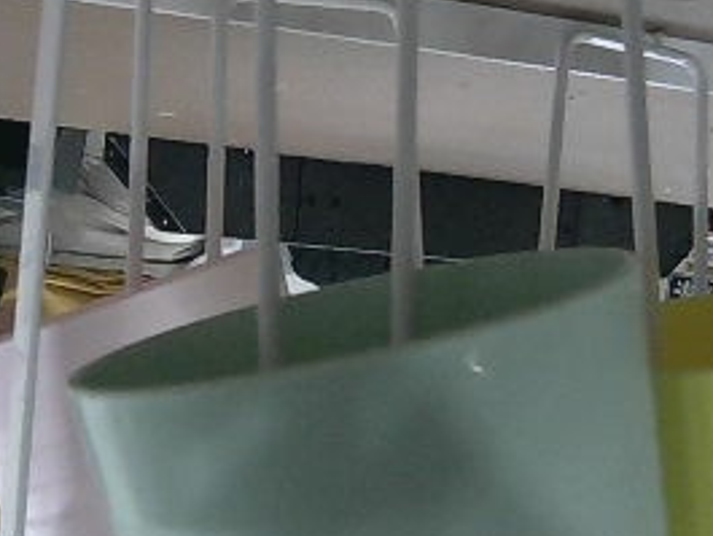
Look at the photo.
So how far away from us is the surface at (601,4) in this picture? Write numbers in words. Thirty-one centimetres
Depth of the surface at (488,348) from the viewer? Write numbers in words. Thirteen centimetres
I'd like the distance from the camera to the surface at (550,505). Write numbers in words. Fourteen centimetres
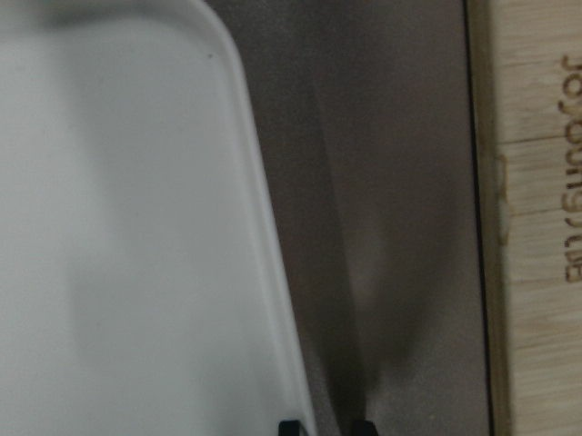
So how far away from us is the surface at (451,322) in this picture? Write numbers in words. Fifteen centimetres
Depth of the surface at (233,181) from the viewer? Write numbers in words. Fourteen centimetres
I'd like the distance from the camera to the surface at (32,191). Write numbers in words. Fourteen centimetres
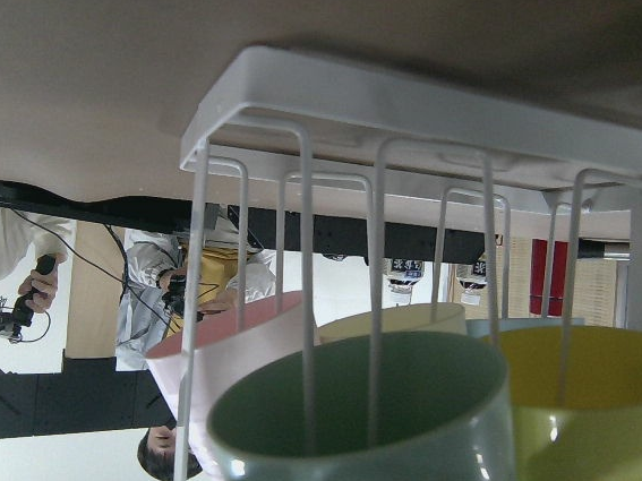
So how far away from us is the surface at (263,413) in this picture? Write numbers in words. Sixteen centimetres
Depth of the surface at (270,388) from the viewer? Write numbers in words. Sixteen centimetres
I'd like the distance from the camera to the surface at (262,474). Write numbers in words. Eleven centimetres
